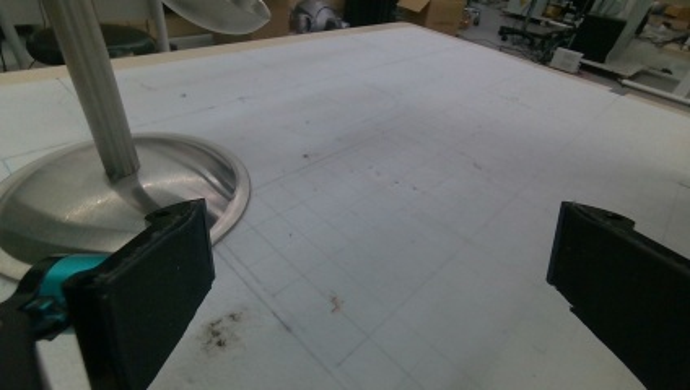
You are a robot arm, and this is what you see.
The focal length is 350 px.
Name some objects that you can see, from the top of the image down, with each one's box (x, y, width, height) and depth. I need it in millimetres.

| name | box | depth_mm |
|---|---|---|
| metal stand | [0, 0, 251, 278] | 210 |
| black stool | [26, 24, 130, 41] | 1004 |
| white box | [550, 47, 33, 26] | 2904 |

